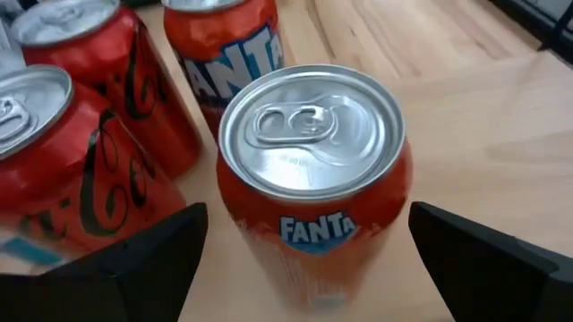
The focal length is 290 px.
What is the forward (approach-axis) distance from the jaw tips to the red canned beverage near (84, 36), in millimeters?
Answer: I'd say 57 mm.
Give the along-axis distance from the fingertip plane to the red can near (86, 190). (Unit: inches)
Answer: I'd say 0.3 in.
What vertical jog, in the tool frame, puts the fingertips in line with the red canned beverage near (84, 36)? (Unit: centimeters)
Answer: Go 6.4 cm up.
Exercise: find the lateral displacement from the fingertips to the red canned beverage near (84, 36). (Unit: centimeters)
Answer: Should be 10.8 cm left.
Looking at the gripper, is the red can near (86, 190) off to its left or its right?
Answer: Left, that's it.
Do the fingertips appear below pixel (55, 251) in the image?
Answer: No.
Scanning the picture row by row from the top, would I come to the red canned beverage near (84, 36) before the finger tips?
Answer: Yes.
